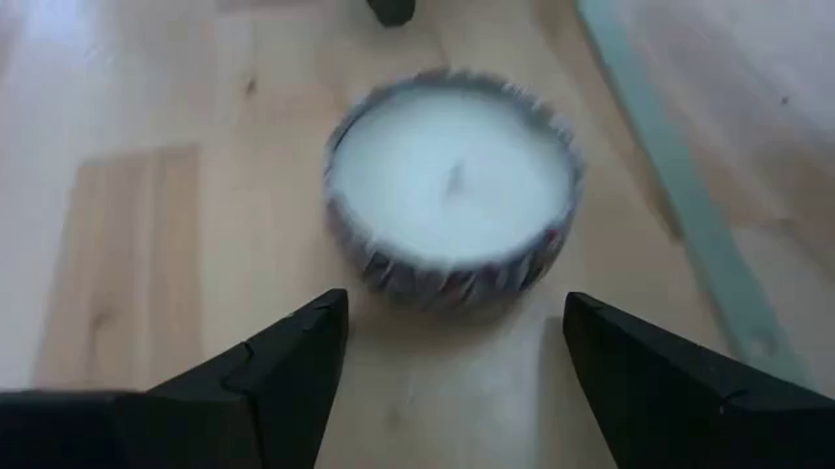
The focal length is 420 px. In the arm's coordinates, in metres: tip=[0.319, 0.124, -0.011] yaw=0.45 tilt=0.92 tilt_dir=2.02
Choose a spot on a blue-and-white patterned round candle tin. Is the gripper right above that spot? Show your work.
Blue-and-white patterned round candle tin: pixel (453, 164)
Going straight down, the gripper lands at: (460, 307)
Error right in the picture ≈ -0.003 m
Error up in the picture ≈ 0.023 m
Picture right, in the arm's axes = (cos(yaw), sin(yaw)) = (cos(0.45), sin(0.45)) = (0.900, 0.435)
Picture up, in the arm's axes = (-sin(yaw), cos(yaw)) = (-0.435, 0.900)
Move = error right * picture right + error up * picture up = -0.003 * (0.900, 0.435) + 0.023 * (-0.435, 0.900) = (-0.013, 0.019) m
Goal = tip + move = (0.319, 0.124) + (-0.013, 0.019) = (0.306, 0.143) m
Distance to move = sqrt((-0.013)^2 + 0.019^2) = 0.023 m
Lined up (within 0.02 m)? 0.023 >= 0.02, so no
